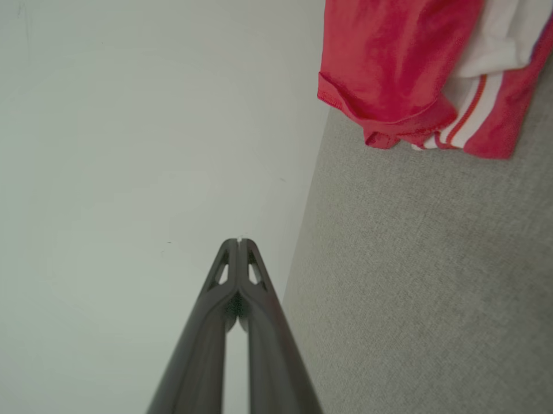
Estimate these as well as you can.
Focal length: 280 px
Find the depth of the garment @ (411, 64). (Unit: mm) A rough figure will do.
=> 140
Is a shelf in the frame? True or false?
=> False.
